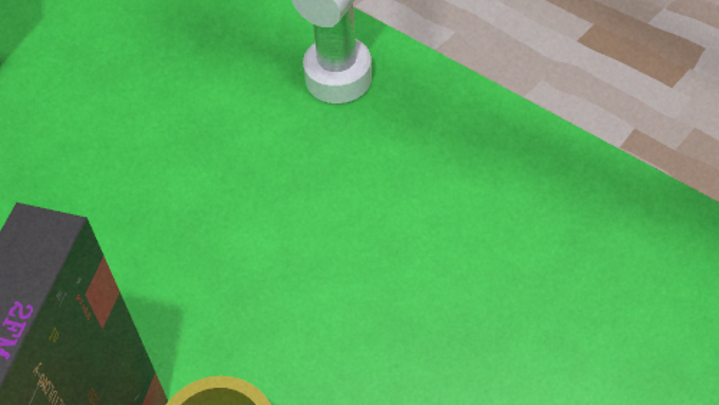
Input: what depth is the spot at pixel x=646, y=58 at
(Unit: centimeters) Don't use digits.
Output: One hundred ninety centimetres.
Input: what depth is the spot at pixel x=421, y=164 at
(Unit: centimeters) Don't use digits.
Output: One hundred one centimetres.
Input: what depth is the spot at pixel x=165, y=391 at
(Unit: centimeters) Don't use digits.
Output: Eighty-eight centimetres.
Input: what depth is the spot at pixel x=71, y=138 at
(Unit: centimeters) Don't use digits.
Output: One hundred five centimetres.
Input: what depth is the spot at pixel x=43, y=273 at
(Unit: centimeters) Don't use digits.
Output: Sixty-three centimetres.
